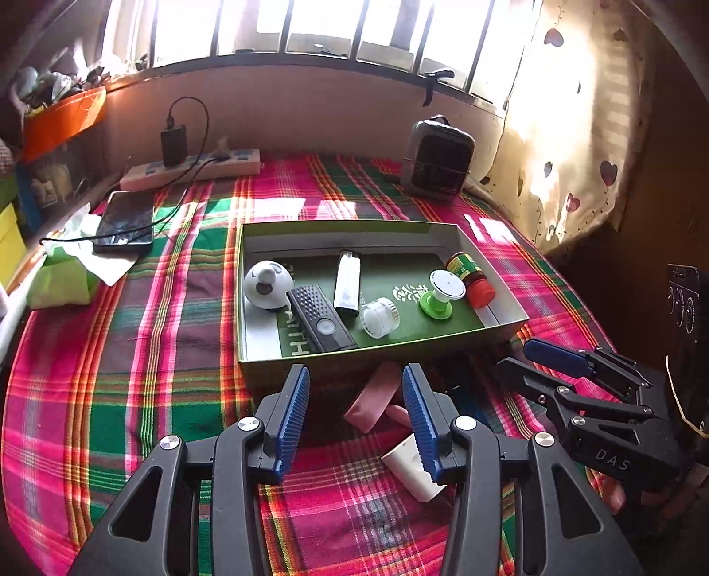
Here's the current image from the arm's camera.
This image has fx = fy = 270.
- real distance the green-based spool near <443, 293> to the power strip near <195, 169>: 41.0 centimeters.
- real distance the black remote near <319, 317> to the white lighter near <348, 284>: 5.8 centimeters.
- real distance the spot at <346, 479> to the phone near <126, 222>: 34.6 centimeters.
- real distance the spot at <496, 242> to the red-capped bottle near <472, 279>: 19.1 centimeters.
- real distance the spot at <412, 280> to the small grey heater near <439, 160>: 25.4 centimeters.
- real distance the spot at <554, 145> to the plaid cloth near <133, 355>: 81.2 centimeters.
